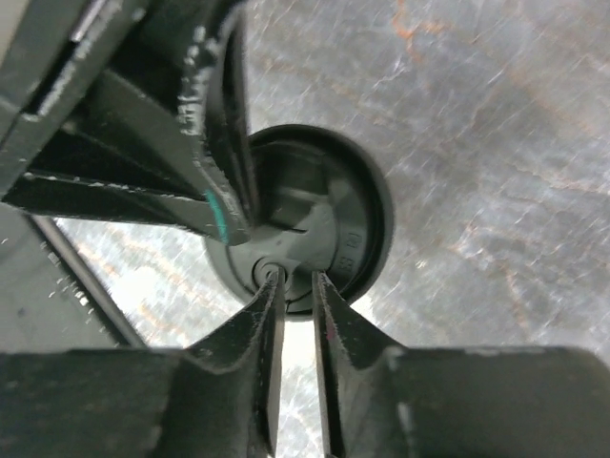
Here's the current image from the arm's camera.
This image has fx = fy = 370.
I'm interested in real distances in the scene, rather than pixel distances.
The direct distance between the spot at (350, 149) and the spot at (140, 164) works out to 8 centimeters.
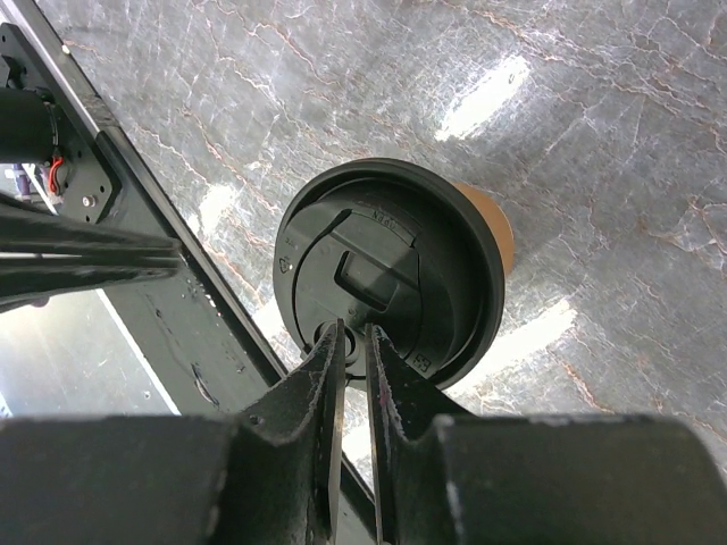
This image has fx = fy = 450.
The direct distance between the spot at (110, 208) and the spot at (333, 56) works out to 26 centimeters.
